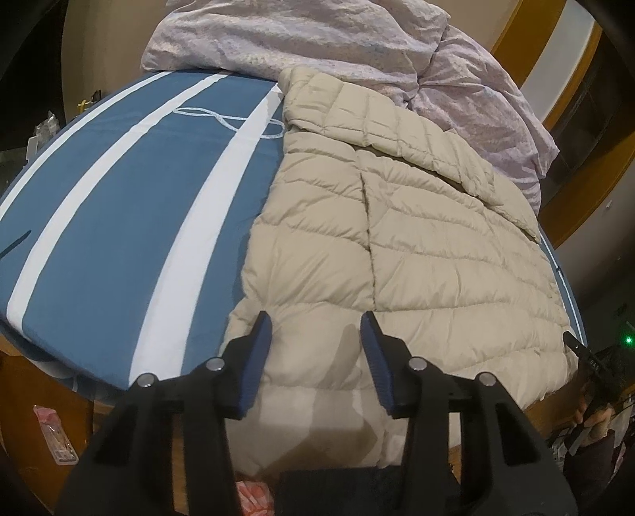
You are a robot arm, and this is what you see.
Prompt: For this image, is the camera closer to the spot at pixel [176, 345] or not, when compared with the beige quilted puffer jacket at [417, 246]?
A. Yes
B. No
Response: A

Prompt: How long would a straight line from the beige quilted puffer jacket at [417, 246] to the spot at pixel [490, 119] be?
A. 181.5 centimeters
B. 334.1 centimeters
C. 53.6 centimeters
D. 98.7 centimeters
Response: C

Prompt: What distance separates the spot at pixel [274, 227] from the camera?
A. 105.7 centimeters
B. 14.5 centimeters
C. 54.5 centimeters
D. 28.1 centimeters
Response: B

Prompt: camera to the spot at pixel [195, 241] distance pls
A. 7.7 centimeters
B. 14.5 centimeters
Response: B

